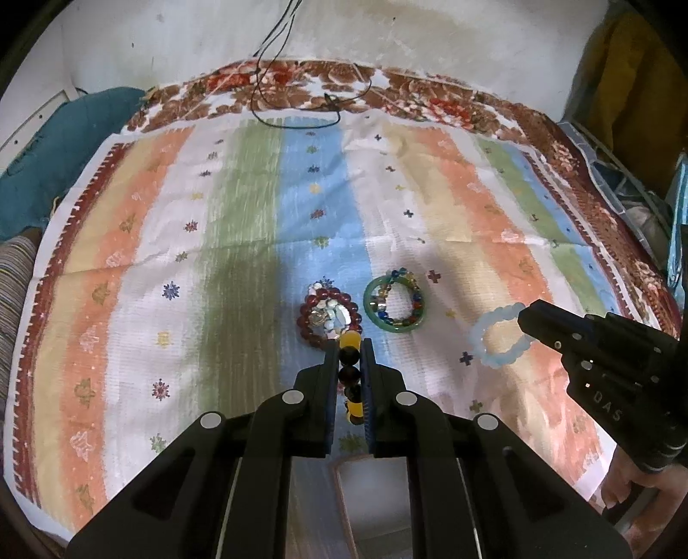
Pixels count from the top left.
point (508, 207) camera range: 46cm
depth of point (501, 221): 42cm
farther from camera (point (314, 179) vs point (509, 400)): Point (314, 179)
point (326, 222) z distance from camera: 35cm
closer: point (401, 392) or point (244, 385): Point (401, 392)
point (508, 207) to point (314, 179) straight line: 39cm
